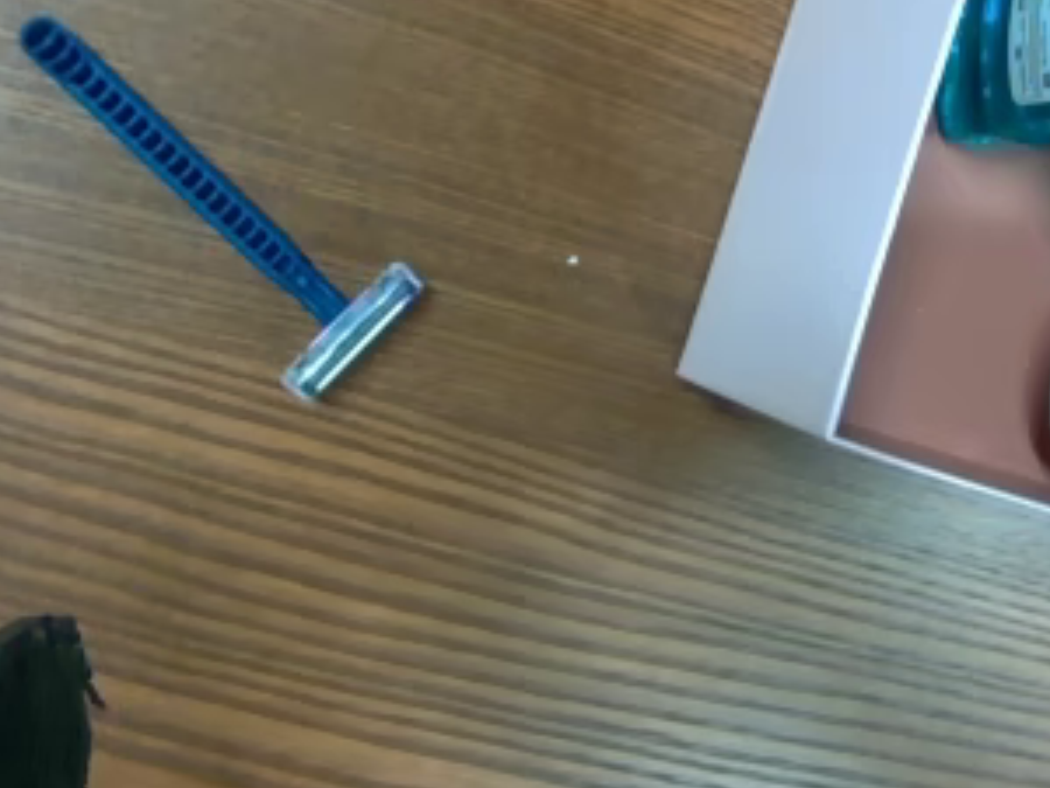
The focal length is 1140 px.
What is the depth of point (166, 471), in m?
0.298
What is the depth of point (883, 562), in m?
0.372
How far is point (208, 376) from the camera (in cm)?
29.9
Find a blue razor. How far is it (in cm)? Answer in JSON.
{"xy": [351, 320], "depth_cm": 30.0}
